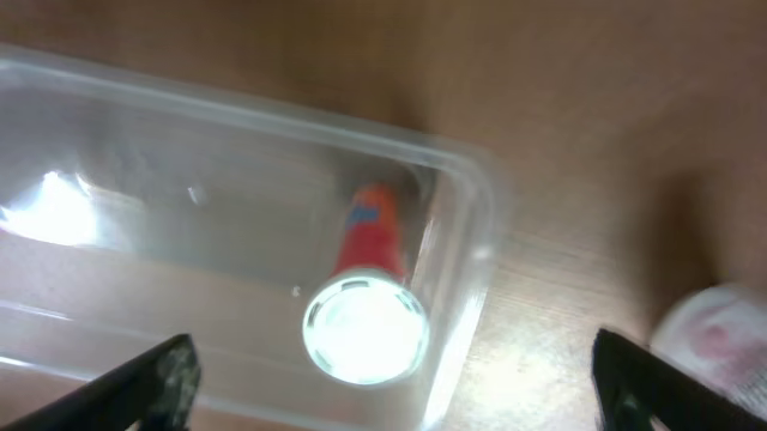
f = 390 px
how much further does the gripper need to advance to be level with the container near (x=180, y=184)
Options: 314 mm | 160 mm | 224 mm | 441 mm

160 mm

Measure the sideways offset of the container near (x=180, y=184) from the jaws.
Options: 129 mm left | 129 mm right

129 mm left

